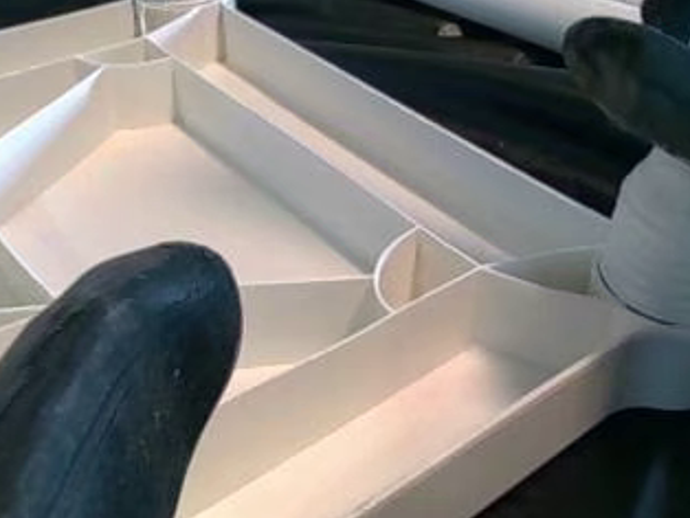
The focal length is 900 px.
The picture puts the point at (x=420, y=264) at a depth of 10.6 in.
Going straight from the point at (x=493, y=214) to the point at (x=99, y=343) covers 9.4 in.
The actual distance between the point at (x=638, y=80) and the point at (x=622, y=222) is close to 1.9 in.
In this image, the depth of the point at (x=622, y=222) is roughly 9.2 in.
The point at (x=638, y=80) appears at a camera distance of 7.8 in.
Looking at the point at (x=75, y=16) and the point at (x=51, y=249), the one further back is the point at (x=75, y=16).
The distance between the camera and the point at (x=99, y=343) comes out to 2.9 in.
